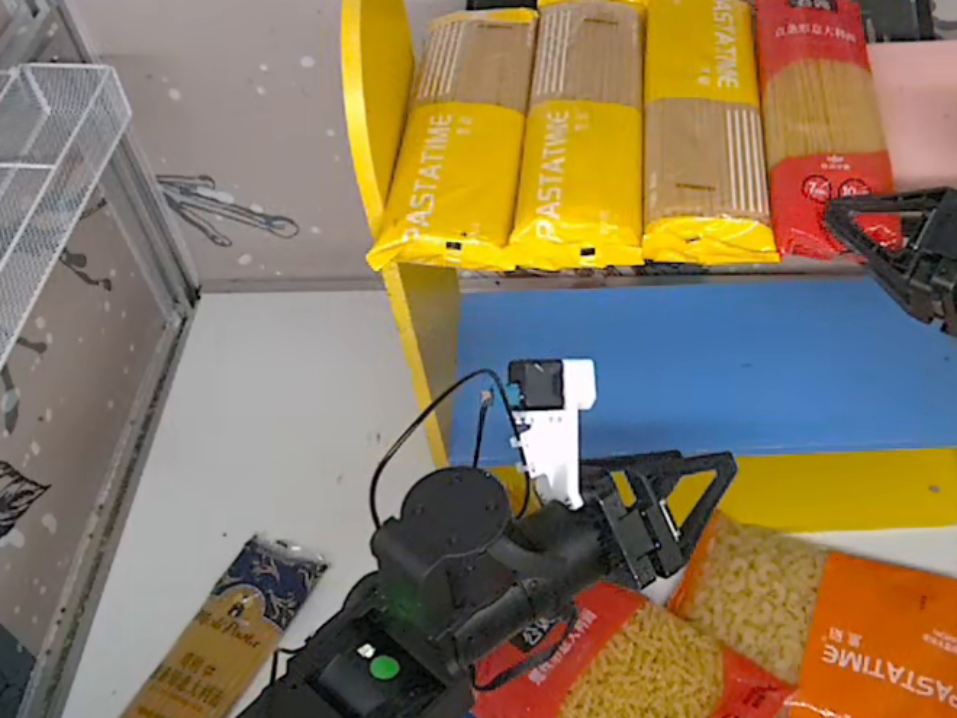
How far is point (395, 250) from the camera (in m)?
0.667
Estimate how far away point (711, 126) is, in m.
0.739
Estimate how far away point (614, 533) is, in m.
0.609
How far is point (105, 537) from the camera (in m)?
1.079
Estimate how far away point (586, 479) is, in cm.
64.1
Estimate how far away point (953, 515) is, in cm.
102.8
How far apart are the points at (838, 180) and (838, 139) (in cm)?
4.8
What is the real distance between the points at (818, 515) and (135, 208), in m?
0.806
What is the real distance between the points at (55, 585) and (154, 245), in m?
0.393
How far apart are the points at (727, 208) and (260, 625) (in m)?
0.568
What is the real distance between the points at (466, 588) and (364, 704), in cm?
7.9
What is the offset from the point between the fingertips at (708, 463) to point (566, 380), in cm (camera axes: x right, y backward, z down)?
-9.0, 5.6, -5.5
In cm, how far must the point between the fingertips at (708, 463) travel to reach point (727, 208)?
16.7
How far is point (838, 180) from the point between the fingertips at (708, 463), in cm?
20.4
